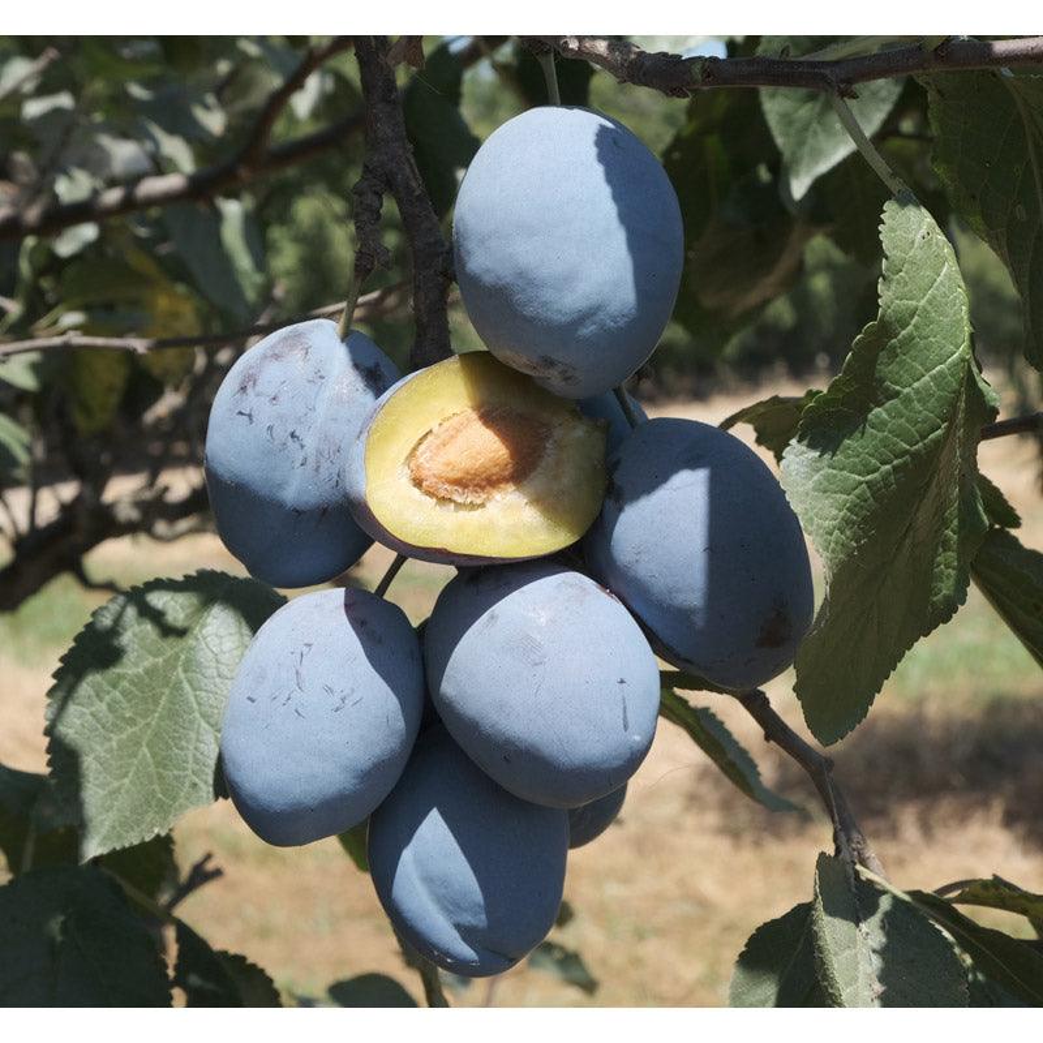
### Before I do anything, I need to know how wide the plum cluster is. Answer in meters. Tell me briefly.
The plum cluster: about 0.111m.

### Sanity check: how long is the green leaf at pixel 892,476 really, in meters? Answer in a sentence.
I'd put the green leaf at pixel 892,476 at 0.090m.

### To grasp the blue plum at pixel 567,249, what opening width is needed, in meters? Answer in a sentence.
My estimate is 0.040m.

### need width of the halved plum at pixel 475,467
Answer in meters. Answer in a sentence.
It's about 0.038m across.

